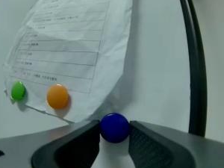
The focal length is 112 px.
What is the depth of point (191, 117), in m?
0.10
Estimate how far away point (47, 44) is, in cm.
15.5
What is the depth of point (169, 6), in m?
0.14
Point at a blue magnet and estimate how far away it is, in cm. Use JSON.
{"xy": [114, 128], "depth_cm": 9.2}
